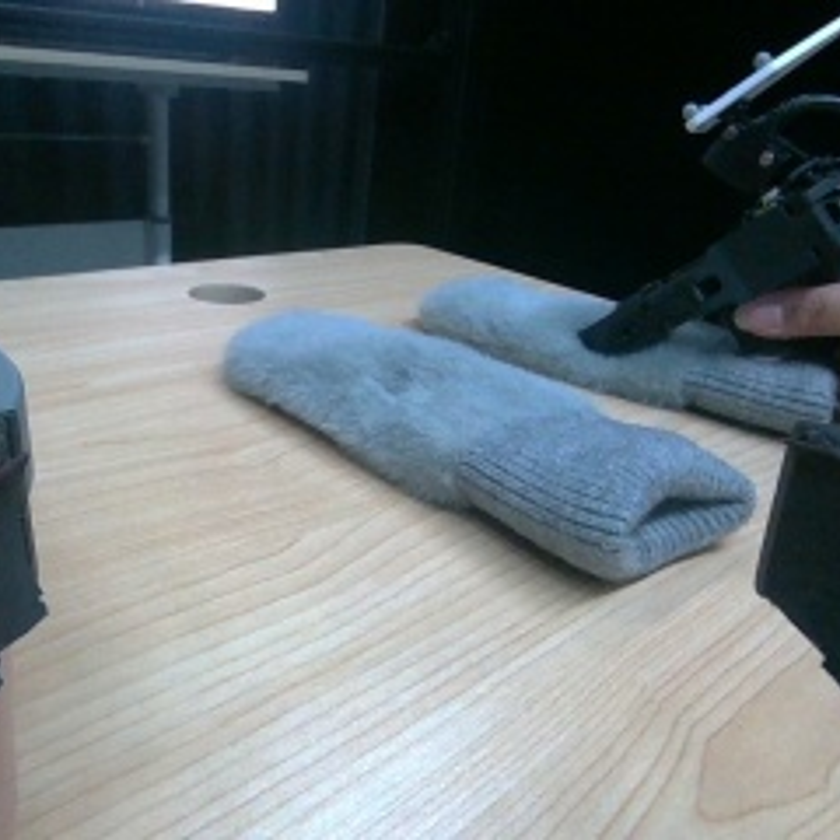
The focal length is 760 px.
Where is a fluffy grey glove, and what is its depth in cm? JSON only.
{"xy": [481, 435], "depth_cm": 26.4}
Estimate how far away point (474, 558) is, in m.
0.239
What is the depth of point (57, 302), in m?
0.457
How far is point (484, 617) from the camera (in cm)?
21.3
